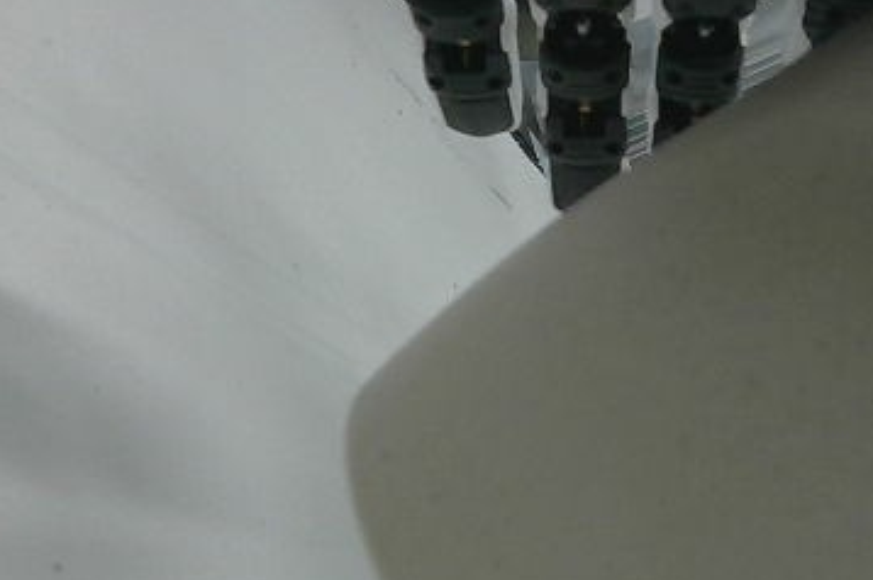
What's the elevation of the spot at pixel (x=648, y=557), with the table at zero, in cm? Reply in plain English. It's 16.8 cm up.
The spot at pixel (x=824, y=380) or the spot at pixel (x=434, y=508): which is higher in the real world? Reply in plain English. It's the spot at pixel (x=824, y=380).
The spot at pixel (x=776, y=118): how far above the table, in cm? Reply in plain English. Its height is 19.8 cm.
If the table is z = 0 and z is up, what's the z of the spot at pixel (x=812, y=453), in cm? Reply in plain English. Its height is 18.8 cm.
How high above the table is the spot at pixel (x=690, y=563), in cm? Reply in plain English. It's 17.2 cm up.
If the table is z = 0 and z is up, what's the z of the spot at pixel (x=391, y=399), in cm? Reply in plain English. Its height is 14.3 cm.
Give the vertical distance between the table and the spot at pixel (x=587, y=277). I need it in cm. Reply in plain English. Its height is 17.3 cm.
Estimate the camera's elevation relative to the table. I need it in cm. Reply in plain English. It's 19.5 cm up.
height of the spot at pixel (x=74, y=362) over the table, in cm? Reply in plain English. Its height is 0.0 cm.
